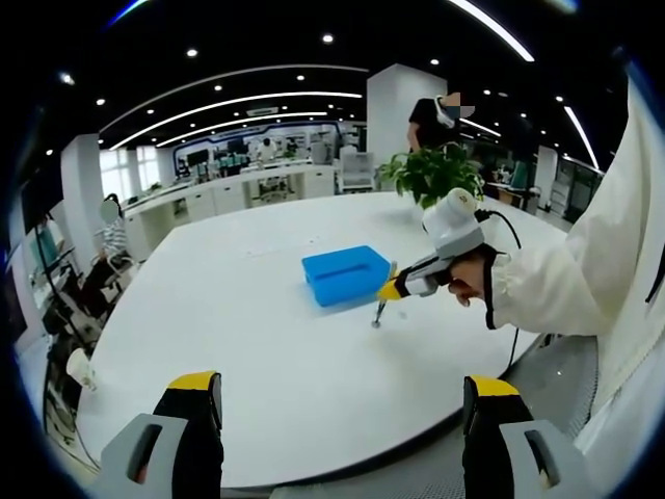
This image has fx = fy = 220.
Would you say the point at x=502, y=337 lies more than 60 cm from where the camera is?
no

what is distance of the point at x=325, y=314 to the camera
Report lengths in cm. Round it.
Roughly 40 cm.

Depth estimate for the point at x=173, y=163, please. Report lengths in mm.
Its depth is about 4155 mm.

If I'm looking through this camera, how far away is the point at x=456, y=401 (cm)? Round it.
That's 24 cm.

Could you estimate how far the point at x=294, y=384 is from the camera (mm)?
Estimated at 277 mm.

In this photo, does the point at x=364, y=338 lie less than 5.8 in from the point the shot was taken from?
no

